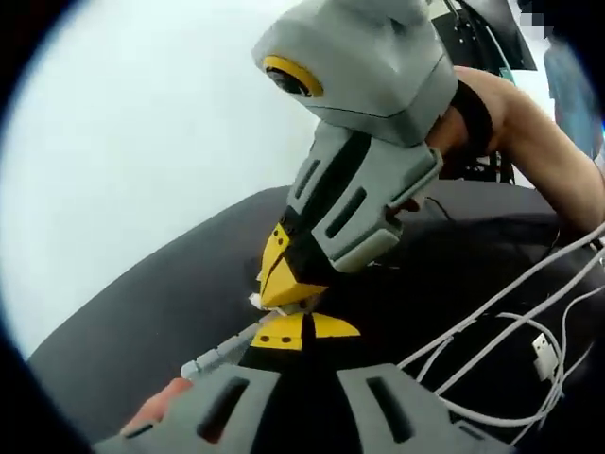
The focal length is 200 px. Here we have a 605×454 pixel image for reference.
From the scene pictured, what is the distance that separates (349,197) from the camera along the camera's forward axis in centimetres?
8.9

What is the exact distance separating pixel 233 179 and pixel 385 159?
431 millimetres

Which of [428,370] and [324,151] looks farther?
[324,151]

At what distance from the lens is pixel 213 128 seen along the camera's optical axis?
377 mm

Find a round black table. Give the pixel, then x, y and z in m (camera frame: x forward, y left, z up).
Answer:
[170, 312], at (0.140, 0.126, -0.078)

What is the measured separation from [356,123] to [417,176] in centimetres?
3.3

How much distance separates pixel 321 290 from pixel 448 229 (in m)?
0.156

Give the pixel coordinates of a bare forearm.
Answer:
(539, 132)

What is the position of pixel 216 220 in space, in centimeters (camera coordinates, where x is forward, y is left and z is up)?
(35.7, 17.4, 1.4)

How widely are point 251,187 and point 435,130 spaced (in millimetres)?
475

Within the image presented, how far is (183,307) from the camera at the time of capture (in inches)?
5.74

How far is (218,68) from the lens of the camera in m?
0.350

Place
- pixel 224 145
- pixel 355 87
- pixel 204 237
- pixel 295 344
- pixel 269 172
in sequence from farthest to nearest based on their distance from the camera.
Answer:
1. pixel 269 172
2. pixel 224 145
3. pixel 204 237
4. pixel 295 344
5. pixel 355 87

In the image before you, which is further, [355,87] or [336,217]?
[336,217]

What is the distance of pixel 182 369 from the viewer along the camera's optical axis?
0.255ft

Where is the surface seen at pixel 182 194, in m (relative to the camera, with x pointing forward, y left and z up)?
(0.335, 0.245, 0.066)

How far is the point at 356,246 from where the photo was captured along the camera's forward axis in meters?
0.083

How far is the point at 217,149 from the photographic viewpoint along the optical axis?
0.396 metres

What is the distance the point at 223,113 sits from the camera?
1.290ft
